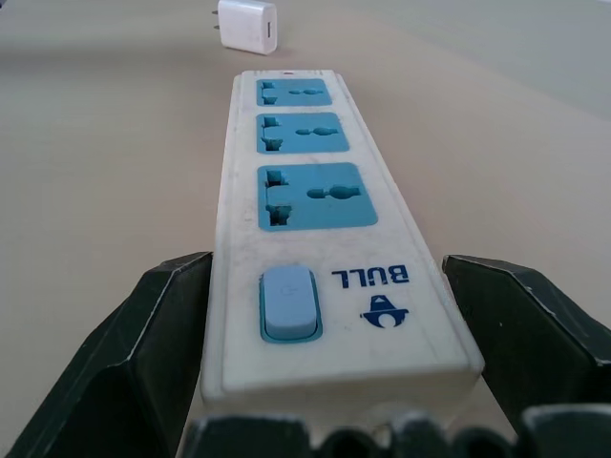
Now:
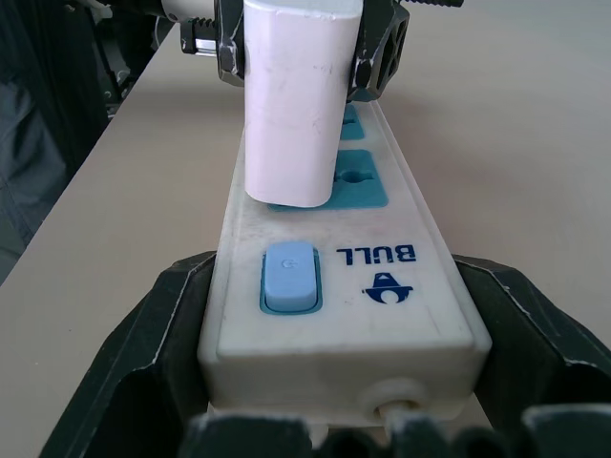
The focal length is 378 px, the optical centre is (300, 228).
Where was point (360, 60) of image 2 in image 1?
moved
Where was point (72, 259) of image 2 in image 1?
out of view
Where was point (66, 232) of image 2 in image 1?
out of view
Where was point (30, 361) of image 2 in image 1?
out of view
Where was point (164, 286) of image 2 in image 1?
on the gripper
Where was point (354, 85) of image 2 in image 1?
moved
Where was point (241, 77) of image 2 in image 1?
moved
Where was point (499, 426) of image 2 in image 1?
on the gripper
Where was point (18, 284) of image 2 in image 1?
out of view
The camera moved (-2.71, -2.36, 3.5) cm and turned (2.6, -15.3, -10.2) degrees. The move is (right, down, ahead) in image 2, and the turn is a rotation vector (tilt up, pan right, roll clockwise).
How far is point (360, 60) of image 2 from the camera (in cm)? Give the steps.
In image 1: it moved, so can't triangulate
Depth: about 7.8 cm
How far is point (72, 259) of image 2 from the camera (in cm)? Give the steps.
In image 1: out of view, so can't triangulate
Depth: about 13.9 cm
